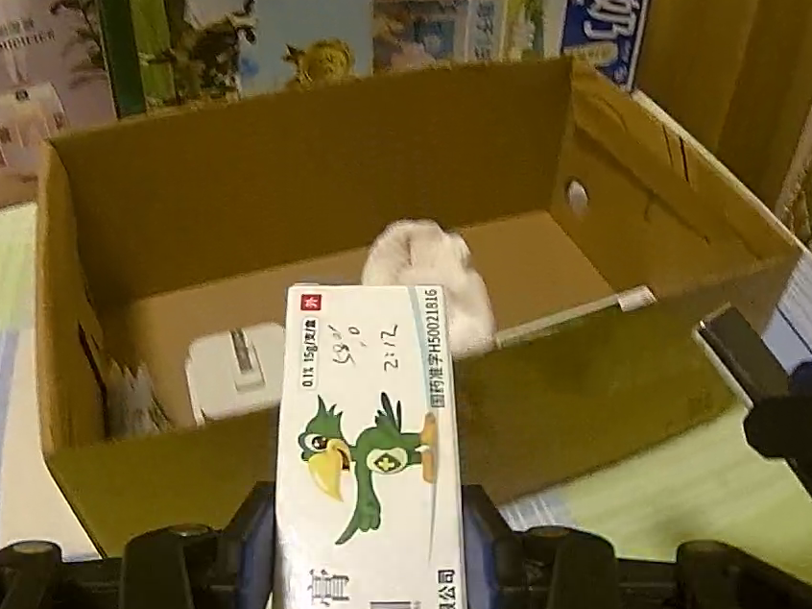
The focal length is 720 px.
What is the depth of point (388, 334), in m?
0.152
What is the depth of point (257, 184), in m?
0.422
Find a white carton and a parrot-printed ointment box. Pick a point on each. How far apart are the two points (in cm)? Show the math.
White carton: pixel (9, 31), depth ≈ 42.9 cm
Parrot-printed ointment box: pixel (371, 581), depth ≈ 12.4 cm
Gap in the image plane ≈ 36.4 cm
Depth gap = 42.9 − 12.4 = 30.5 cm
Distance = √(gap in the image plane² + depth gap²) = √(36.4² + 30.5²) = 47.5 cm
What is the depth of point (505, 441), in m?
0.303
